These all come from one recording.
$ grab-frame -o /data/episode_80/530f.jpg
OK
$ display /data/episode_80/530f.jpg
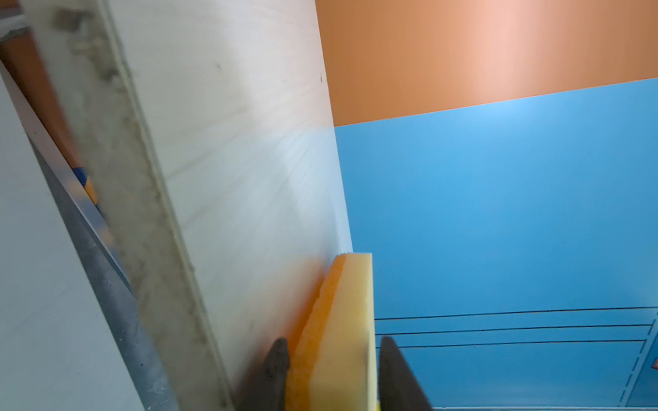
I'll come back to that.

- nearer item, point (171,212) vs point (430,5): point (171,212)
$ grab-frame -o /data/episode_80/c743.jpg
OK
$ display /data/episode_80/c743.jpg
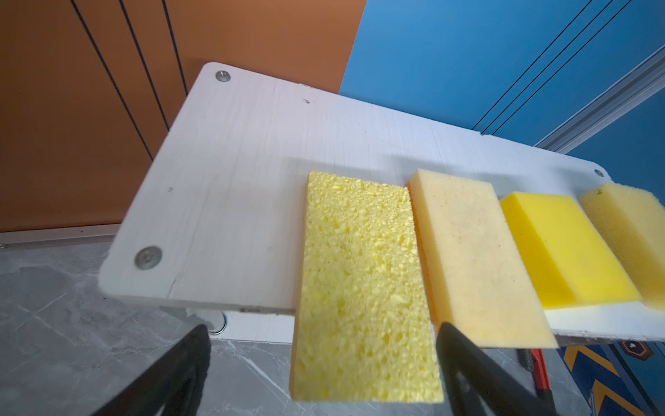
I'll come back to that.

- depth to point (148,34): 24 cm
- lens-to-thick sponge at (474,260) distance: 16 cm
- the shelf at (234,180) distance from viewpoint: 16 cm
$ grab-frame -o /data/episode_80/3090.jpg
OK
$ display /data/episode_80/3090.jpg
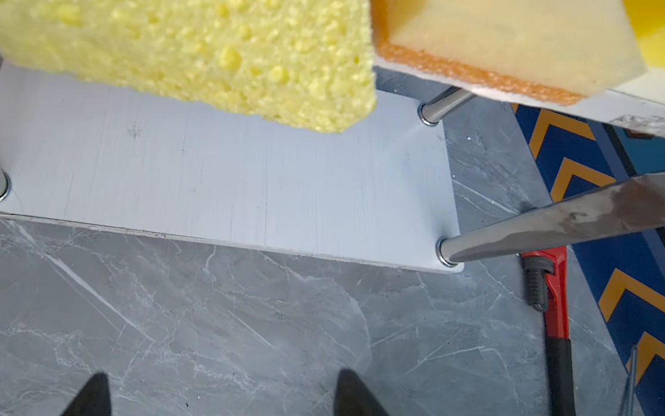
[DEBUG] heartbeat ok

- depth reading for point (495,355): 56 cm
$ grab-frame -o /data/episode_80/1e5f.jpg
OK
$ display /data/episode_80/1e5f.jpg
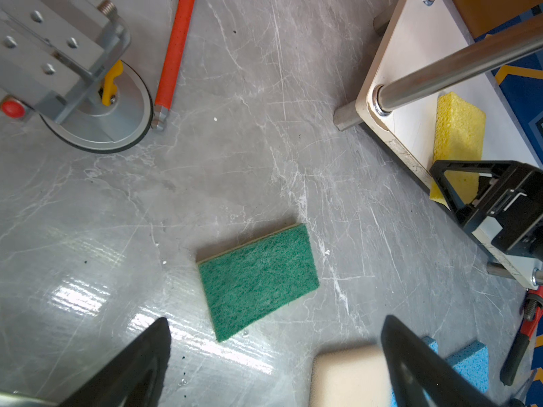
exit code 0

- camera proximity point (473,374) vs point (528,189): point (528,189)
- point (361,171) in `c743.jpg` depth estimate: 19 cm
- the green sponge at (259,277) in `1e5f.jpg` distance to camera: 22 cm
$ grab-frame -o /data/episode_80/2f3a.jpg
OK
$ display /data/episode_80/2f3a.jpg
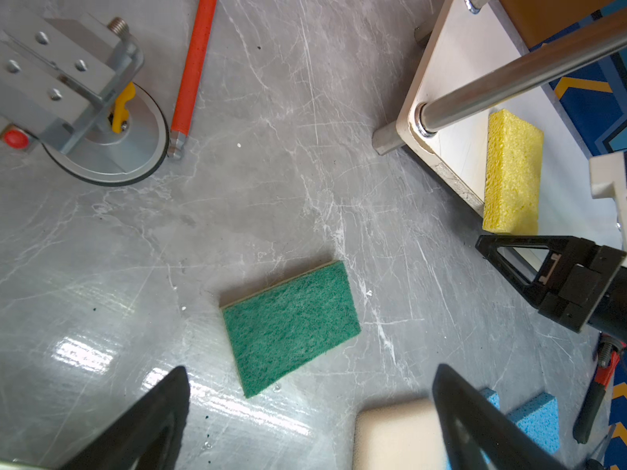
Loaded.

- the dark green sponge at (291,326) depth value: 22 cm
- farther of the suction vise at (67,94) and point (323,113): point (323,113)
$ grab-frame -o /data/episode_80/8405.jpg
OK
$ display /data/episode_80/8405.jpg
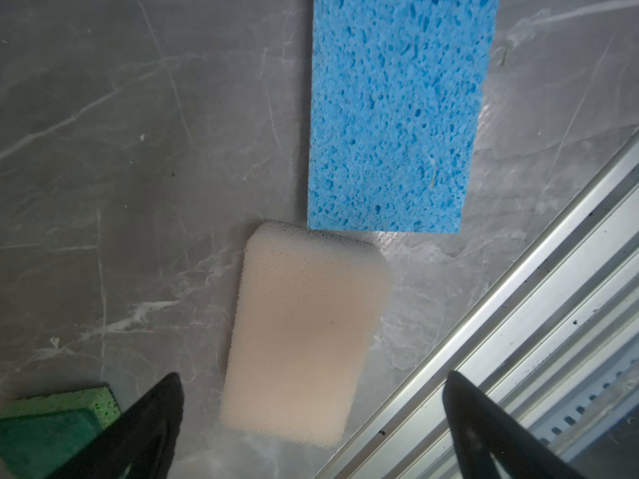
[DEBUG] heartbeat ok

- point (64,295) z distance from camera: 15 cm
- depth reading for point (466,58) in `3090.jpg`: 12 cm
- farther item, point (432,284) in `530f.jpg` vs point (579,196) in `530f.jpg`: point (432,284) in `530f.jpg`
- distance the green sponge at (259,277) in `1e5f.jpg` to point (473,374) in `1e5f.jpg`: 46 cm
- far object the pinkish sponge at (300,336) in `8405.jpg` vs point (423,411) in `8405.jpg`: point (423,411) in `8405.jpg`
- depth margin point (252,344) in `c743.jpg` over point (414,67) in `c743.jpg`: 8 cm
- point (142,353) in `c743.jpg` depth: 37 cm
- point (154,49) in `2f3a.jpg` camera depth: 20 cm
